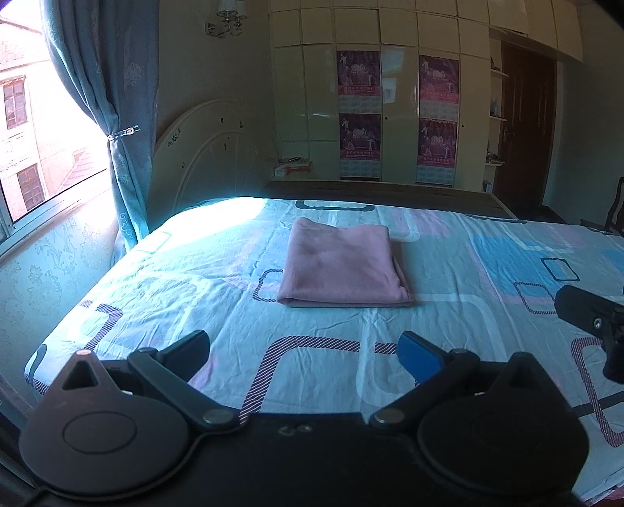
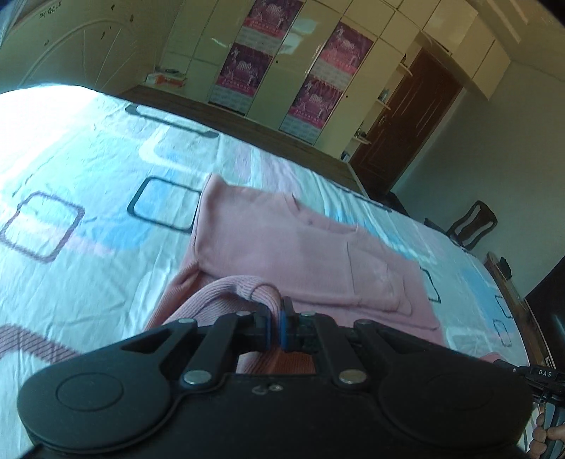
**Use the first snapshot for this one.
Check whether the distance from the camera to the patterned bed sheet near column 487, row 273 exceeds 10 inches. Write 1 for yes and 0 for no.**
1

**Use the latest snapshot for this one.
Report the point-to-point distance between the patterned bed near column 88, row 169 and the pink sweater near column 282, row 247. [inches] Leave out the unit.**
13.3

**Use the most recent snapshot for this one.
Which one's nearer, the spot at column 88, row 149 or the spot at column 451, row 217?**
spot at column 88, row 149

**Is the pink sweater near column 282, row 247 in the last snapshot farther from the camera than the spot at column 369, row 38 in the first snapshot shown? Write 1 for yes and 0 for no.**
0

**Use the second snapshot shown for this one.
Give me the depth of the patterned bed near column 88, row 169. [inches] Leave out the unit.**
13.0

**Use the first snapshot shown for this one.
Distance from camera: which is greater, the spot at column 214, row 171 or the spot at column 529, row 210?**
spot at column 529, row 210

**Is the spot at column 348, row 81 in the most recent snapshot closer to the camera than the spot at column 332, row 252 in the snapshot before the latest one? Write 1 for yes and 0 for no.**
0

